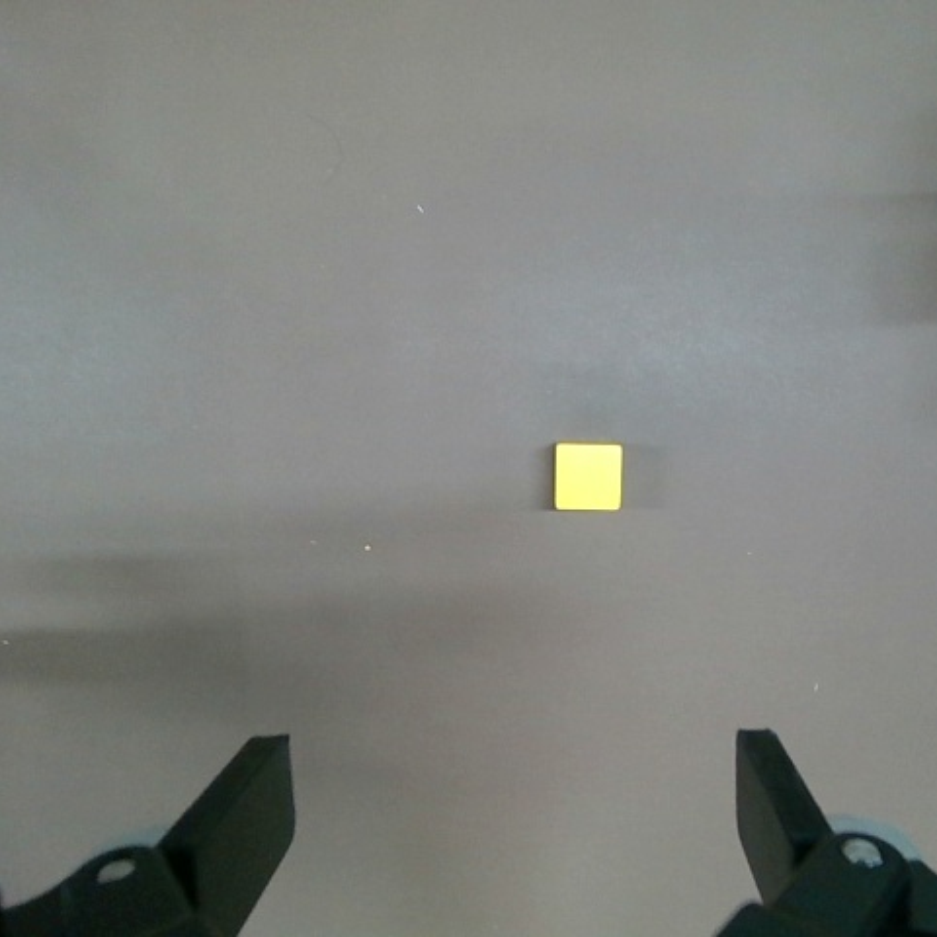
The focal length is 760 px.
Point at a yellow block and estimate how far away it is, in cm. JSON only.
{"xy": [588, 467], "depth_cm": 56.5}
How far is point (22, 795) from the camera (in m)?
0.635
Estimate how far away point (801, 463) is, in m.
0.616
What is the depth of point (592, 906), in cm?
64.8
